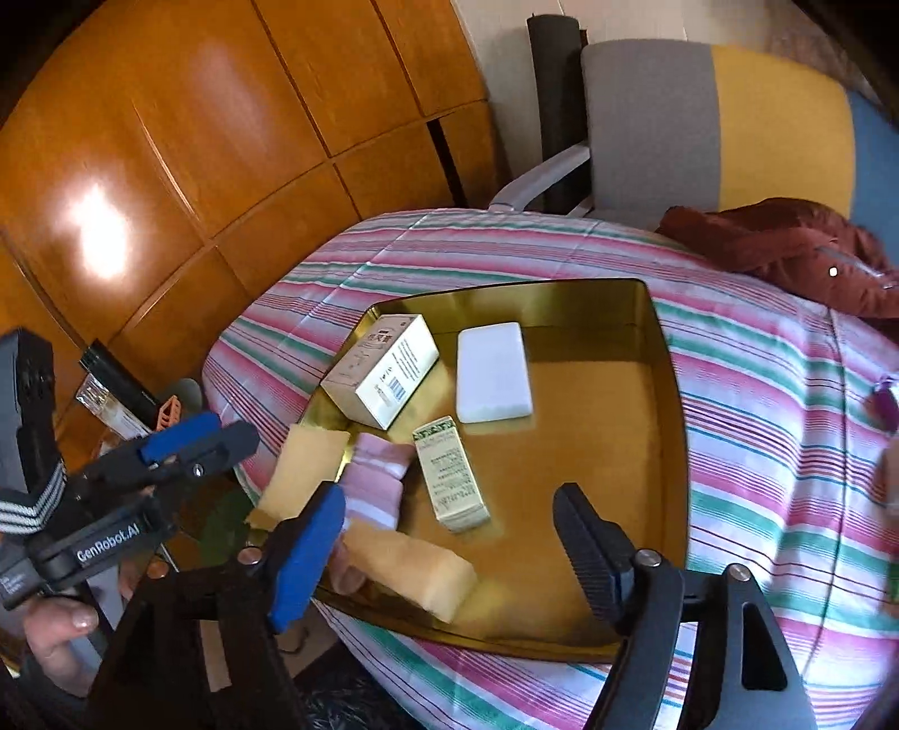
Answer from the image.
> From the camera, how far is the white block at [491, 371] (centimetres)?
27.7 cm.
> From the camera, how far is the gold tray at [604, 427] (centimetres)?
23.6 cm.
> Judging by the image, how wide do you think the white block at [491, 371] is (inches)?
2.2 in.
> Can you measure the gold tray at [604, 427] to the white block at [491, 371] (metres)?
0.099 m.
